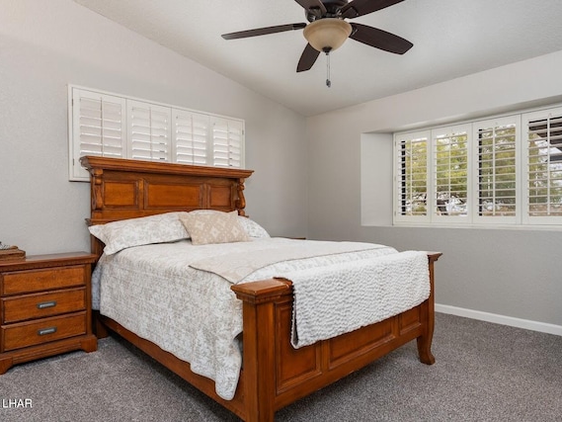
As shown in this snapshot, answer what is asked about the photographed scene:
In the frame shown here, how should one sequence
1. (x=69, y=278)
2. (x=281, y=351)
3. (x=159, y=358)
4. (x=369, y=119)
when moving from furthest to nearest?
(x=369, y=119) > (x=69, y=278) > (x=159, y=358) > (x=281, y=351)

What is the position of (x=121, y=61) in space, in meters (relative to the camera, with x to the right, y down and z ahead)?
(-1.47, -1.38, 3.41)

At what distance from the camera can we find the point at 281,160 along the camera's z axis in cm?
475

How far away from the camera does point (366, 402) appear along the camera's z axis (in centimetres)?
199

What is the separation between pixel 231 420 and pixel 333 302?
78 cm

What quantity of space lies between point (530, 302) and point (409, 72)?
234 centimetres

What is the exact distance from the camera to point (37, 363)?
2.57 m

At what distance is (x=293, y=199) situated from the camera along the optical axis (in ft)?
16.0

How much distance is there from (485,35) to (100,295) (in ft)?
11.9

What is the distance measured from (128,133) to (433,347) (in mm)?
3161

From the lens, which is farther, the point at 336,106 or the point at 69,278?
the point at 336,106

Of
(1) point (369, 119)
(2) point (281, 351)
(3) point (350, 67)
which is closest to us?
(2) point (281, 351)

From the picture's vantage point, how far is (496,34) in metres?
2.84

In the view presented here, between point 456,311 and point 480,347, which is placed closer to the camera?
point 480,347

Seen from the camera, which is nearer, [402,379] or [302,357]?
[302,357]

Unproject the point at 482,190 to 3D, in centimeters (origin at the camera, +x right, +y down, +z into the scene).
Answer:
(199, -20, 365)

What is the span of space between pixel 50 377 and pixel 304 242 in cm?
195

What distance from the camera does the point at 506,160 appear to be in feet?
11.5

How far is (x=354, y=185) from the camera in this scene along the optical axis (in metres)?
4.47

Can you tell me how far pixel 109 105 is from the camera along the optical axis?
3294 millimetres

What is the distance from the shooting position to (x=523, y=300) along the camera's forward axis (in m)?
3.25

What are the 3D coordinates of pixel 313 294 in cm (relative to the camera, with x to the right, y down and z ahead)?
(15, 37, 166)

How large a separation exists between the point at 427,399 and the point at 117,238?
2301mm
